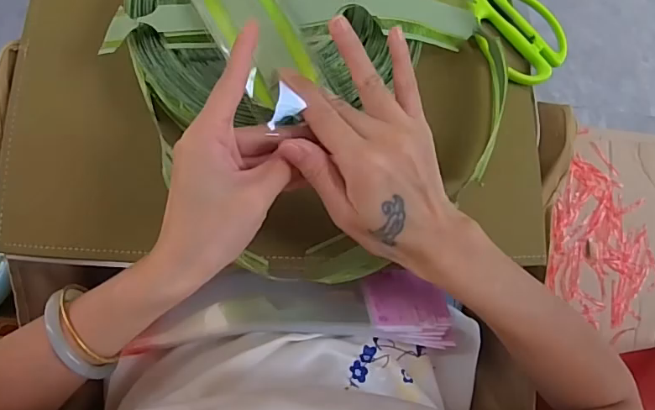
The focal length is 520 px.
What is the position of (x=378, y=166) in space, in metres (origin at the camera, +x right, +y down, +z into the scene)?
(0.028, -0.021, 0.280)

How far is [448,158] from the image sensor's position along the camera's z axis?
410 millimetres

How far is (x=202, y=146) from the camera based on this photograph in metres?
0.27

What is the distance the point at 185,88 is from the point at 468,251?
21.4 centimetres

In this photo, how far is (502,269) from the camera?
314 mm

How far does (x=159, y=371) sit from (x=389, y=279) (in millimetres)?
192

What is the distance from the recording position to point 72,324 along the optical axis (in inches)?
10.77

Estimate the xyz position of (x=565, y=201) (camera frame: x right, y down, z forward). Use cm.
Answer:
(31.5, -0.2, 62.9)

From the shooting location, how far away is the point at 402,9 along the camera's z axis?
0.36 metres

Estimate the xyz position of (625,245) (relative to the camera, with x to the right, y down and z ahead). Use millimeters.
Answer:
(429, 61, 650)

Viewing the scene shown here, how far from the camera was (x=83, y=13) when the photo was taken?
38.1 centimetres

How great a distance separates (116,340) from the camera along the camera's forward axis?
0.28 m

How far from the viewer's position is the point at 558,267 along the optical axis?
62.4 centimetres

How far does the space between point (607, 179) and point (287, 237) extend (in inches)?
19.70

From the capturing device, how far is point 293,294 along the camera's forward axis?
0.40 m
